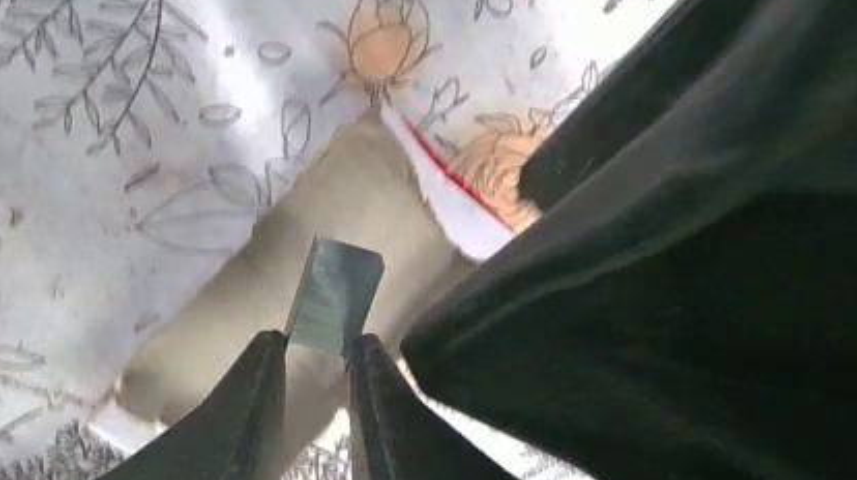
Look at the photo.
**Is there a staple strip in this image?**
Yep

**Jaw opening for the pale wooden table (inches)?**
Not in frame

